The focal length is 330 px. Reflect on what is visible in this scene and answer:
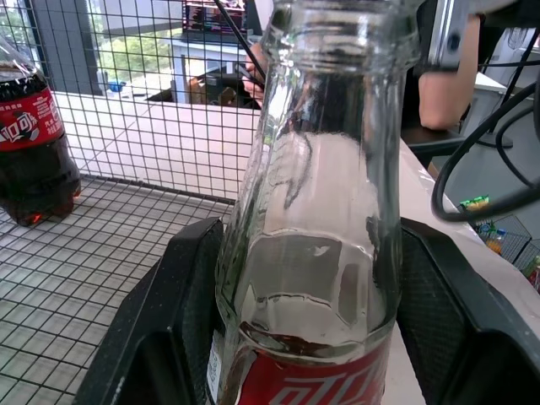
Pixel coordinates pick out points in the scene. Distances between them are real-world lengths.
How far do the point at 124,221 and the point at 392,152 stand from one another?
25.4cm

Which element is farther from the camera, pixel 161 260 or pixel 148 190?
pixel 148 190

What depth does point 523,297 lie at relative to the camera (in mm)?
241

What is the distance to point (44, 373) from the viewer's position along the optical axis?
169 millimetres

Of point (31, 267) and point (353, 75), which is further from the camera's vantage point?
point (31, 267)

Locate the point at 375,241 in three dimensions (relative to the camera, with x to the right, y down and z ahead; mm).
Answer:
(23, 8, 72)

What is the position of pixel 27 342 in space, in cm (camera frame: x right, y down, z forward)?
(-13.4, 7.7, 18.2)

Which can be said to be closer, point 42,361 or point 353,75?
point 353,75

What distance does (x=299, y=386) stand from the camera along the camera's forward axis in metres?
0.07

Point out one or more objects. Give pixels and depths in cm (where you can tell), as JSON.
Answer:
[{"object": "glass", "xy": [313, 210]}, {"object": "dark plastic cola bottle", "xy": [29, 153], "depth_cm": 23.1}]

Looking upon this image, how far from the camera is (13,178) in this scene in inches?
9.32

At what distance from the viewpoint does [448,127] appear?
63.0 cm

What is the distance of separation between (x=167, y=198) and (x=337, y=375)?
0.27 metres

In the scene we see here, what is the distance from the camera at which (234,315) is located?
71mm

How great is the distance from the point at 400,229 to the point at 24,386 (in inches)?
7.65

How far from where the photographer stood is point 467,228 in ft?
1.01

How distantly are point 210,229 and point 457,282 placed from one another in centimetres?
5.4

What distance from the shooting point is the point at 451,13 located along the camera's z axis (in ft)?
0.37
